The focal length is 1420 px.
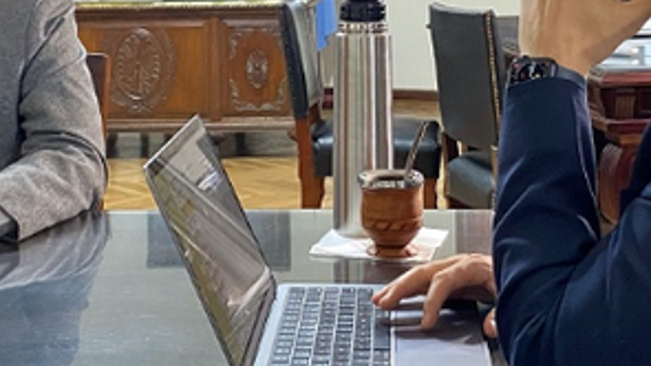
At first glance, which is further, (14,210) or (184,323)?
(14,210)

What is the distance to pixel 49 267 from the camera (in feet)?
5.16

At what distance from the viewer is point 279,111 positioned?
6797mm

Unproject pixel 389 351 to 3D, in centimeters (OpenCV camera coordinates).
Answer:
(6, 15, 125)

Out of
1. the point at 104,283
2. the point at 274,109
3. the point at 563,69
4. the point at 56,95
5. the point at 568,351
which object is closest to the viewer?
the point at 568,351

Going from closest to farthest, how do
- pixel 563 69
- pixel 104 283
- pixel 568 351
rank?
1. pixel 568 351
2. pixel 563 69
3. pixel 104 283

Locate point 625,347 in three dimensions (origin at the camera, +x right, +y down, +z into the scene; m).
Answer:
(0.22, 0.12, 1.05)

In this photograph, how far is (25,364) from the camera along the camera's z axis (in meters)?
1.20

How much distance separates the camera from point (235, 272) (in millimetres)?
1323

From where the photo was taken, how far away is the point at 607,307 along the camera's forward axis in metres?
1.06

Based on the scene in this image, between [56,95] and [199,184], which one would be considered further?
[56,95]

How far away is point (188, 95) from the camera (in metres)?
6.80

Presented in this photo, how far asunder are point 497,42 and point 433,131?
48.1 inches

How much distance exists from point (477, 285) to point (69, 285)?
0.43m

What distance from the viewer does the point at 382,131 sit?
176cm

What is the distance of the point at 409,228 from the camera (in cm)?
163

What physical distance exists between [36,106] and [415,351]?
1002 mm

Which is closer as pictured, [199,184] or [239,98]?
[199,184]

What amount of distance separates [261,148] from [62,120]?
5.21 meters

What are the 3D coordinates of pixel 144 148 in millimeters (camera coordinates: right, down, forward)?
(-928, -175, 7254)

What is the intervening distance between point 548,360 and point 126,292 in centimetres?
53

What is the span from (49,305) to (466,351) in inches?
16.7

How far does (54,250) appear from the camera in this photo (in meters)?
1.67
